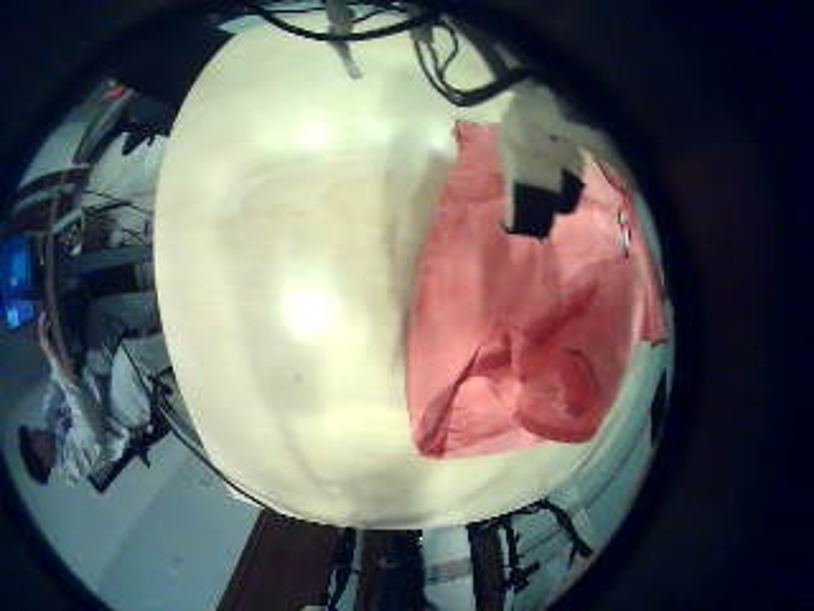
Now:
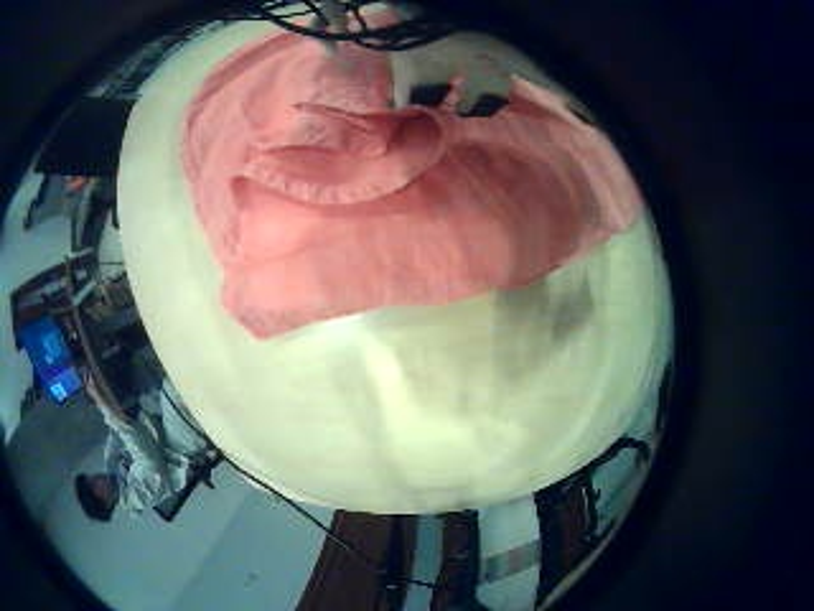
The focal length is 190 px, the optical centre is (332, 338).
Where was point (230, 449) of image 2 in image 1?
[234, 471]
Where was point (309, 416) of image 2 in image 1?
[363, 472]
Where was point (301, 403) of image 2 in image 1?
[365, 465]
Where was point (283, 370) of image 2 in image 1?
[369, 447]
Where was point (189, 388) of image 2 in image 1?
[217, 420]
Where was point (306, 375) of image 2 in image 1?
[386, 452]
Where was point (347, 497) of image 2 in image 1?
[340, 517]
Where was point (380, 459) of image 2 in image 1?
[393, 497]
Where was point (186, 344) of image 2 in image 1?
[250, 394]
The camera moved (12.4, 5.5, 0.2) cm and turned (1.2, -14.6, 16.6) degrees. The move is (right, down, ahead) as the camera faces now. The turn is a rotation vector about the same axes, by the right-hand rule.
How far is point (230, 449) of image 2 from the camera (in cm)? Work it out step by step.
In image 1: (234, 471)
Lens distortion: too large to triangulate
Depth ≈ 22.7 cm
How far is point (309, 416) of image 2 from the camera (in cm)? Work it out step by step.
In image 1: (363, 472)
Lens distortion: too large to triangulate
Depth ≈ 14.0 cm
